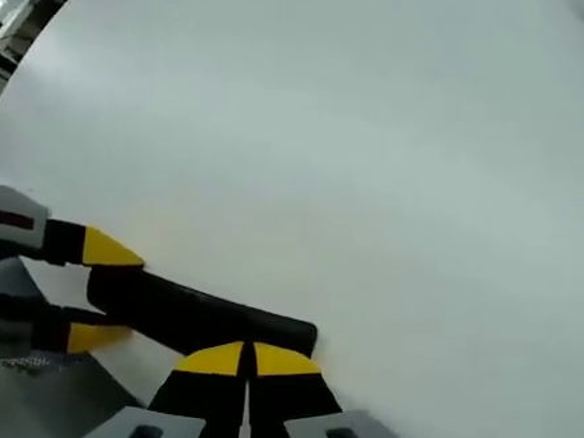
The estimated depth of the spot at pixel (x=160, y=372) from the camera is 15 centimeters.
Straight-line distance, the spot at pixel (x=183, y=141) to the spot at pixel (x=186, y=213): 5 centimeters.
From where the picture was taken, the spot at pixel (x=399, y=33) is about 16 centimeters away.
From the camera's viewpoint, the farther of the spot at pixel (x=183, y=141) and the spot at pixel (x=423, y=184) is the spot at pixel (x=183, y=141).
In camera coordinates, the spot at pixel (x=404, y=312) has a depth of 13 centimeters.
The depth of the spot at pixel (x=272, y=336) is 13 centimeters.
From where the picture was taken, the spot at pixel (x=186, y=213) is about 16 centimeters away.
